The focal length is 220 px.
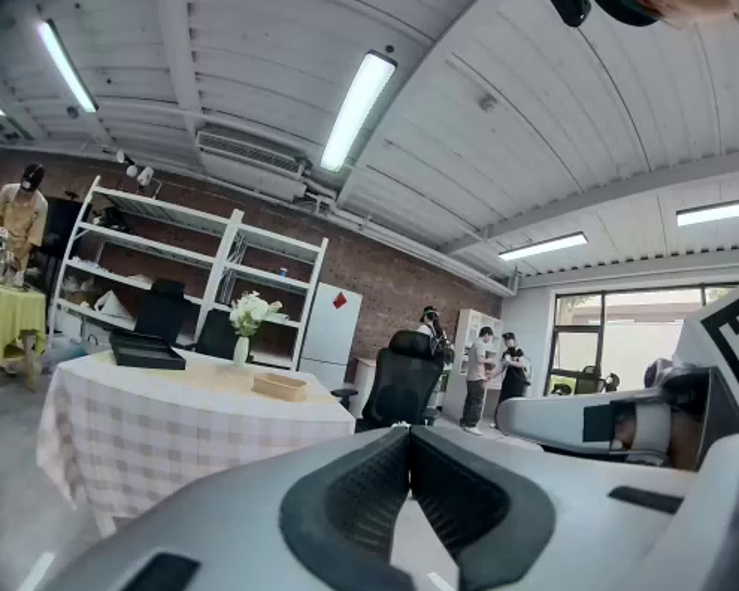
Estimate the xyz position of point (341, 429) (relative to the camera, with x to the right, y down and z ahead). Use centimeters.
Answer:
(-8.8, 36.5, 56.1)

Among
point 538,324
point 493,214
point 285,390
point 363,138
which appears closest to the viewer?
point 285,390

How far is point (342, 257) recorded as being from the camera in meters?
3.205

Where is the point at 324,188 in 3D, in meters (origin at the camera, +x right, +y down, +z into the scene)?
(-0.577, -1.330, 2.731)

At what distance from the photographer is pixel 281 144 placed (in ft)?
7.539

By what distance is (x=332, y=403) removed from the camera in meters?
0.704

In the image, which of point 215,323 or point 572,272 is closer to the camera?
point 215,323

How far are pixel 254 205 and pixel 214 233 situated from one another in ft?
2.067

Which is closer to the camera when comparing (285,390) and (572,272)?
(285,390)

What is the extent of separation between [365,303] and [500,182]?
7.549ft

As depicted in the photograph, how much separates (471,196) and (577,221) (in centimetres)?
137.3

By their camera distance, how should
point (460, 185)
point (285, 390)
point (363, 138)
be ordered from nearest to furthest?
point (285, 390)
point (363, 138)
point (460, 185)

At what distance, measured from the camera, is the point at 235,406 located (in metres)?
0.493

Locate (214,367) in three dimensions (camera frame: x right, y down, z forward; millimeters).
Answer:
(-595, 257, 761)

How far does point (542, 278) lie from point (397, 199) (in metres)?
3.069

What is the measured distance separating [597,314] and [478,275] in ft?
7.349

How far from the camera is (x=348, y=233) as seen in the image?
10.707 ft

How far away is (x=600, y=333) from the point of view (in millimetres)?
2476

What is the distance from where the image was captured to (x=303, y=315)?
2.302 meters

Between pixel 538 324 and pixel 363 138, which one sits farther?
pixel 538 324

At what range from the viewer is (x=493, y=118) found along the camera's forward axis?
4.578ft

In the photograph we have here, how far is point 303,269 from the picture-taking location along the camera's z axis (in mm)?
2969

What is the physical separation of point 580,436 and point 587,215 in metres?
3.131
